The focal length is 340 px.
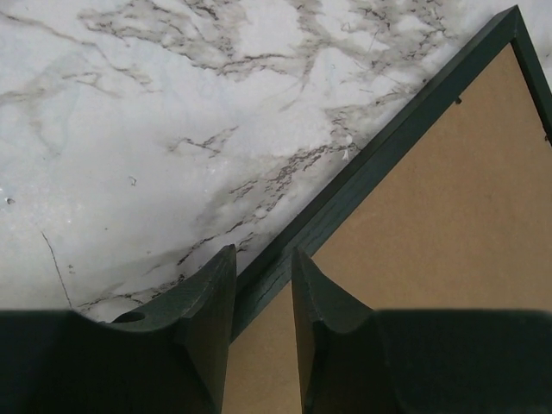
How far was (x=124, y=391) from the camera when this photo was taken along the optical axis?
4.7 cm

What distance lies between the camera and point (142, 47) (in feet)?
0.468

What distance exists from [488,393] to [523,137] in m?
0.279

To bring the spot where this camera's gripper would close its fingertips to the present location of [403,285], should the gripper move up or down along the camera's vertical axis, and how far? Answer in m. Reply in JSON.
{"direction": "down", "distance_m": 0.027}

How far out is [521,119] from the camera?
0.243m

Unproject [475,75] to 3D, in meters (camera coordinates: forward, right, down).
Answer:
(0.218, 0.128, -0.088)

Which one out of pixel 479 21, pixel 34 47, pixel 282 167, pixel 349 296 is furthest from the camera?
pixel 479 21

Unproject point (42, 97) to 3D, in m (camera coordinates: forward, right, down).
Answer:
(0.129, -0.091, -0.044)

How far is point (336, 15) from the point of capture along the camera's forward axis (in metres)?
0.182

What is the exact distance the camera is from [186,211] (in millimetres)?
155

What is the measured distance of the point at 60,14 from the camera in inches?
5.11

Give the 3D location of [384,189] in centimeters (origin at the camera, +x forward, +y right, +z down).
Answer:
(19.3, 6.0, -1.2)

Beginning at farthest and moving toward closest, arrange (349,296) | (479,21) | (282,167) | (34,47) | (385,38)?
(479,21), (385,38), (282,167), (34,47), (349,296)

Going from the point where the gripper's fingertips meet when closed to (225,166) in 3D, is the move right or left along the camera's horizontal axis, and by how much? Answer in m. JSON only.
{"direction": "left", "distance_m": 0.019}

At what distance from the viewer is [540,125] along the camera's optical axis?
0.254 meters

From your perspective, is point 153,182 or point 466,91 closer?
point 153,182

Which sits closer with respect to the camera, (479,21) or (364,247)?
(364,247)

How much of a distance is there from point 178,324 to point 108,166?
0.099 metres

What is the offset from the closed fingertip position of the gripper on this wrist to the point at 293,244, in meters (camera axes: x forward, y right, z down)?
(0.021, 0.014, -0.002)

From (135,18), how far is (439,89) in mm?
171

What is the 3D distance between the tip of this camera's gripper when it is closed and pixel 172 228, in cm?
4.3

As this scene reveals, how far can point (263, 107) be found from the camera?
16.7cm

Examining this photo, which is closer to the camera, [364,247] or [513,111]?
[364,247]

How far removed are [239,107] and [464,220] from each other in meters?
0.167

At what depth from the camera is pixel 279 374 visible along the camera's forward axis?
0.175 m

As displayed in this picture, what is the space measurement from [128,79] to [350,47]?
0.119m

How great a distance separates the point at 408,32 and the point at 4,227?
22.9 cm
